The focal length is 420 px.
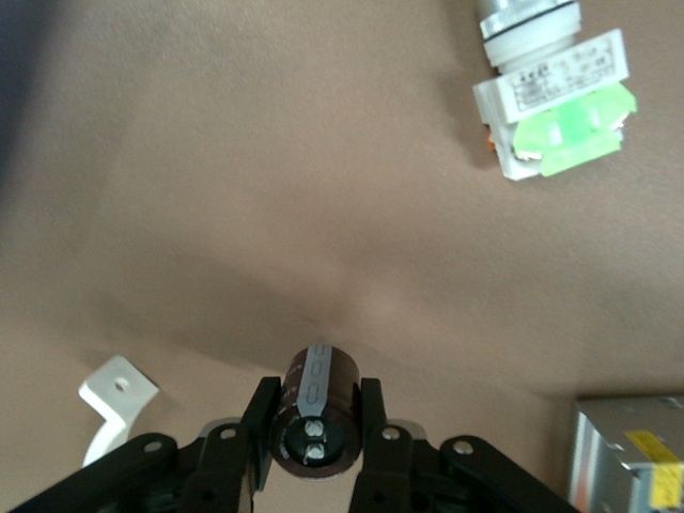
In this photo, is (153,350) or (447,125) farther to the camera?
(153,350)

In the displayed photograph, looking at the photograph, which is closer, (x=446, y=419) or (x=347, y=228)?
(x=347, y=228)

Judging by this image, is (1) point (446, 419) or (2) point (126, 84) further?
(1) point (446, 419)

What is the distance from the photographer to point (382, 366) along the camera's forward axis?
18.7 cm

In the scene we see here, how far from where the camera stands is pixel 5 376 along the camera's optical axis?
0.639 ft

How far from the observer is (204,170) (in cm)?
16.1

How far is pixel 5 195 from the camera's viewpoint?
167 millimetres

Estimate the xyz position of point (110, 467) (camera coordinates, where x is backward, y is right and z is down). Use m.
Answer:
(-0.101, -0.058, 0.051)

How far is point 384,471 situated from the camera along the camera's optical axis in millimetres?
94

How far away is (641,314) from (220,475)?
0.176 metres

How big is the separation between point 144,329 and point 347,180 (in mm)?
113

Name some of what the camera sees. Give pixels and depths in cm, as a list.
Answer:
- capacitor [316, 374]: 14.6 cm

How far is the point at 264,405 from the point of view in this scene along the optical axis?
0.138 metres

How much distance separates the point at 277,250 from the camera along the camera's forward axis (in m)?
0.171

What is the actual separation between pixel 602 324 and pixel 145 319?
0.199m

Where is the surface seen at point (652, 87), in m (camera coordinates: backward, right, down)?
(-0.146, 0.109, -0.062)

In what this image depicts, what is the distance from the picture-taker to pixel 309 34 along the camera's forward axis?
145 millimetres

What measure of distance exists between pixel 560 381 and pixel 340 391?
0.110 meters
